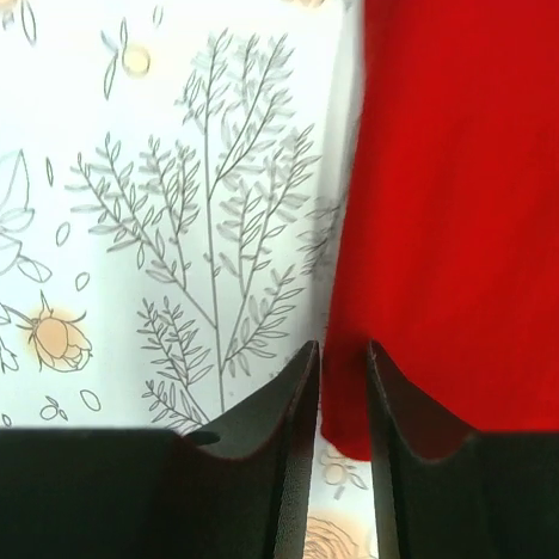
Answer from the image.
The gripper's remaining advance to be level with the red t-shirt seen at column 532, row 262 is 2.5cm.
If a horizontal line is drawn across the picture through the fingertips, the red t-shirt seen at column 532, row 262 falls above it.
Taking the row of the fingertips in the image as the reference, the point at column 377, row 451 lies below it.
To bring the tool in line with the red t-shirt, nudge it right.
